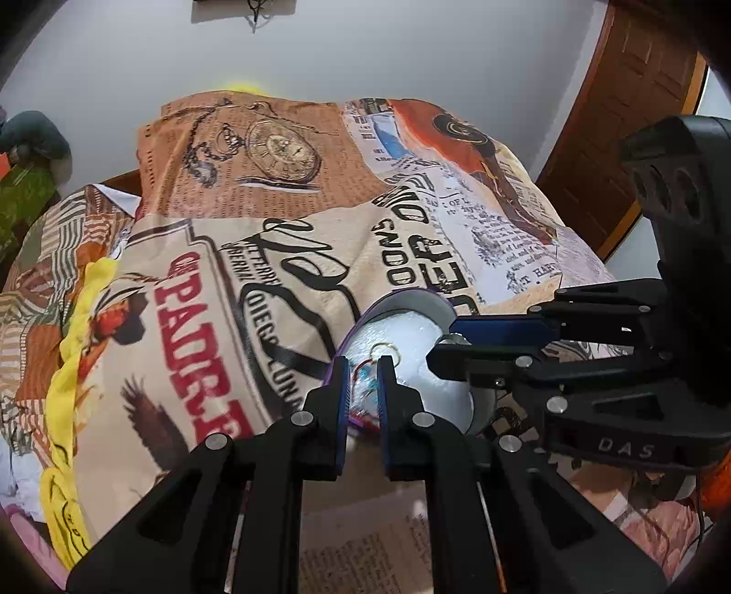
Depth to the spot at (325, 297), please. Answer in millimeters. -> 195 mm
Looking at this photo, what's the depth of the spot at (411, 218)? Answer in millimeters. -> 261 mm
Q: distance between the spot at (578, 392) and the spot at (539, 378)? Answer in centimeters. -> 1.6 cm
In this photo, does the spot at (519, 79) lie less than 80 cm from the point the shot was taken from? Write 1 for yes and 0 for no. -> 0
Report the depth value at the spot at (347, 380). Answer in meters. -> 0.103 m
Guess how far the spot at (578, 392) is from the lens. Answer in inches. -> 2.8 in
